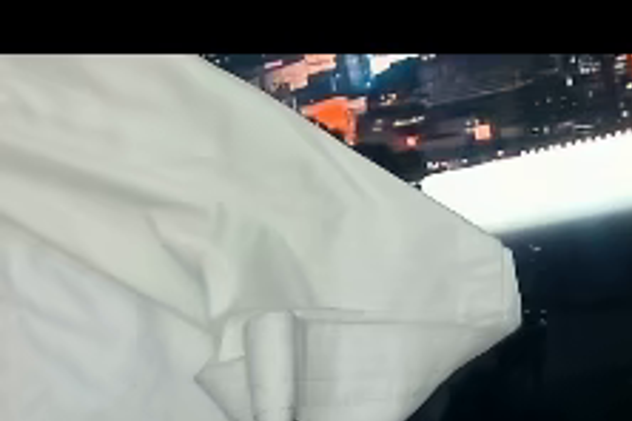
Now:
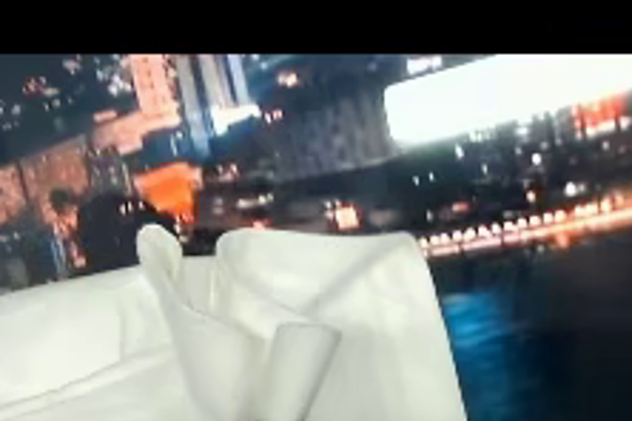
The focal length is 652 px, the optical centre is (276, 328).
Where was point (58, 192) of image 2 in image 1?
hidden
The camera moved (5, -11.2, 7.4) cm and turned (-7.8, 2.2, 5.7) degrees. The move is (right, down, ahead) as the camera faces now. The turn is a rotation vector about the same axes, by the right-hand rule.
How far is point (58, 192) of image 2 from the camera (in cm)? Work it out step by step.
In image 1: hidden, so can't triangulate
Depth ~ 31.3 cm
